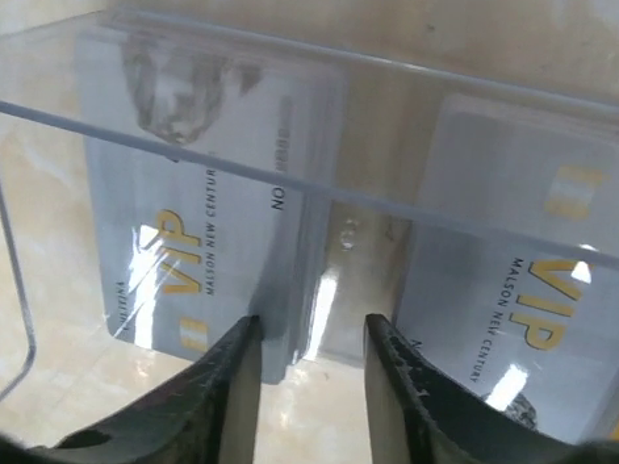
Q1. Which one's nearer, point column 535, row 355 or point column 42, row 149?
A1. point column 535, row 355

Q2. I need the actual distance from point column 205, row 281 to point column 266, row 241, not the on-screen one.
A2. 0.9 inches

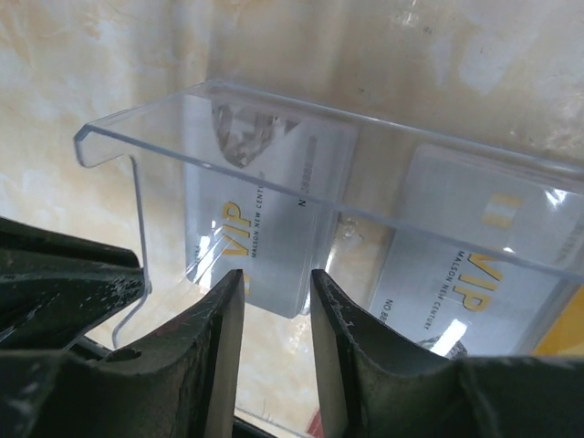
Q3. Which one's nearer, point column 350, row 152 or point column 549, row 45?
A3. point column 549, row 45

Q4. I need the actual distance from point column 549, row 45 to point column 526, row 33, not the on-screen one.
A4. 0.3 inches

